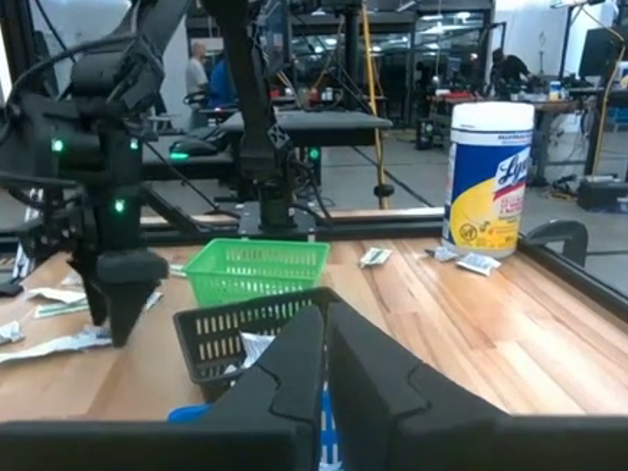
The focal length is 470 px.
<question>Give the depth of the spot at (586, 192) relative to the camera. Answer in a sentence.</question>
<answer>Seen from the camera, the spot at (586, 192) lies at a depth of 3279 millimeters.</answer>
<question>Let me check the distance from the spot at (173, 297) to the spot at (267, 172). Answer in a sentence.</question>
<answer>The actual distance between the spot at (173, 297) and the spot at (267, 172) is close to 243 millimeters.</answer>
<question>Tell me how far it is between the spot at (51, 208) and the spot at (586, 192). Answer in a sentence.</question>
<answer>The spot at (586, 192) lies at a distance from the spot at (51, 208) of about 3568 millimeters.</answer>
<question>Let me know how far beyond the spot at (173, 297) the spot at (267, 172) sits along the viewing direction. Answer in a sentence.</question>
<answer>Compared with the spot at (173, 297), the spot at (267, 172) is farther from the lens by 140 millimeters.</answer>
